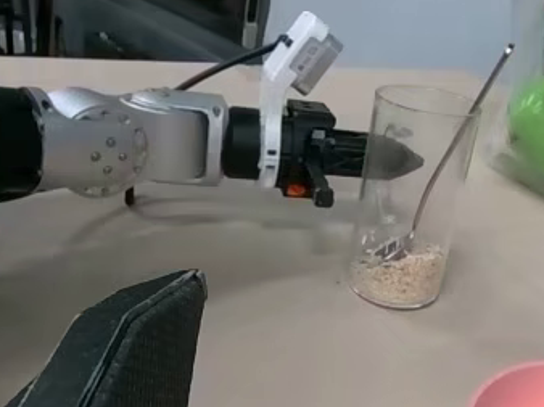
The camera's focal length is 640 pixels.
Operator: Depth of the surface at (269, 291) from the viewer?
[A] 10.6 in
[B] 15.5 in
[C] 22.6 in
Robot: [B] 15.5 in
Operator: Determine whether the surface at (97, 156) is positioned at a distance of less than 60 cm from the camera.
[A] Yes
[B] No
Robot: [A] Yes
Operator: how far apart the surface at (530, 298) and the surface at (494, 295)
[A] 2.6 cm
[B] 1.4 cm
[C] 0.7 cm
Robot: [A] 2.6 cm
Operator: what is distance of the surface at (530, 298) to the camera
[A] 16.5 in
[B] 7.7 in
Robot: [A] 16.5 in
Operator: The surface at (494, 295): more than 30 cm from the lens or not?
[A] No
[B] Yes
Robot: [B] Yes
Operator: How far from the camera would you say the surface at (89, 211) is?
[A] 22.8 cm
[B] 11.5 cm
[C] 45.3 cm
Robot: [C] 45.3 cm
